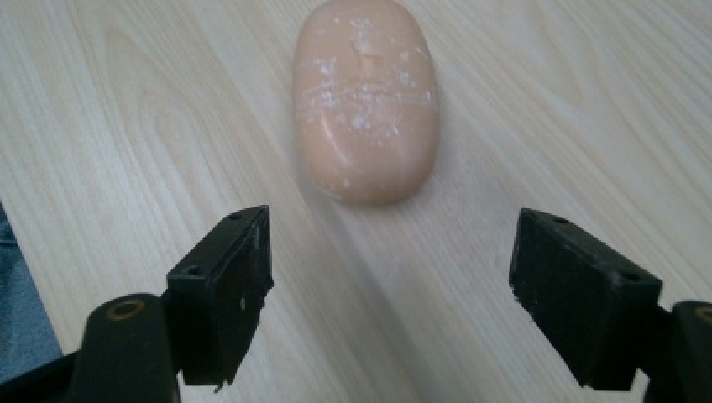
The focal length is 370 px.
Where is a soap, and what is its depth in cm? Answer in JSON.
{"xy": [365, 88], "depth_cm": 13.7}
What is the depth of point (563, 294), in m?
0.076
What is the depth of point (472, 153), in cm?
15.9
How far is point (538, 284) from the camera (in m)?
0.085
